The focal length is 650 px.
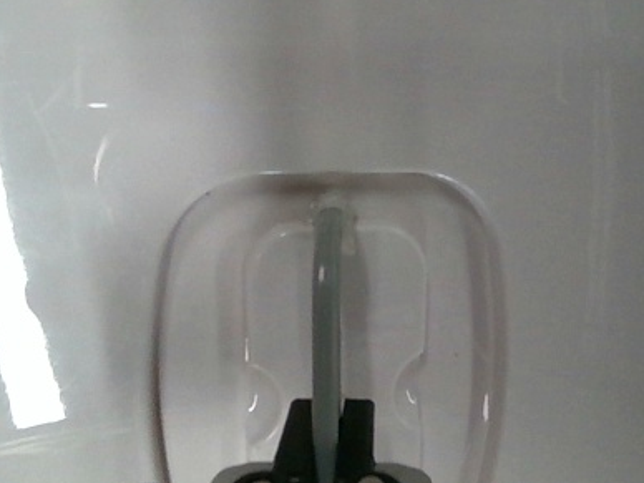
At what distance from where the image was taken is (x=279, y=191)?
0.212 metres

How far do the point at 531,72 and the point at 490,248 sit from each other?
6.4cm

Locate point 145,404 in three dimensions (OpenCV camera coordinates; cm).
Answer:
(-5.8, 5.3, 22.1)

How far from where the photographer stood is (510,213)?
22.6 centimetres

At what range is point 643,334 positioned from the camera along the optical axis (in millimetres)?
244

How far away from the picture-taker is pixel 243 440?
0.223 meters

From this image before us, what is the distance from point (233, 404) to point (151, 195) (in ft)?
0.245

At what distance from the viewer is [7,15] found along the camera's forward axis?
0.190 metres

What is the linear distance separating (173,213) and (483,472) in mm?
149

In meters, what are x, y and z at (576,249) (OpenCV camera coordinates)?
(0.094, 0.003, 0.232)

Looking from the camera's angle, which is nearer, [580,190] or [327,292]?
[327,292]

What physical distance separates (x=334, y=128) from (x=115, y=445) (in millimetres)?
127

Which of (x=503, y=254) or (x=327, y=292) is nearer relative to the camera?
(x=327, y=292)

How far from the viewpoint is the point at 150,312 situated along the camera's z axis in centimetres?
21.6

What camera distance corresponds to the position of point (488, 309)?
0.234 metres

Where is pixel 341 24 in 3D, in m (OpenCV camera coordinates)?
(0.006, -0.070, 0.202)

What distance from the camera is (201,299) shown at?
0.711ft

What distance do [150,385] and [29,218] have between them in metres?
0.066

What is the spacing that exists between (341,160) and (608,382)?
13.7 centimetres

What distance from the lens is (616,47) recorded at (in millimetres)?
216
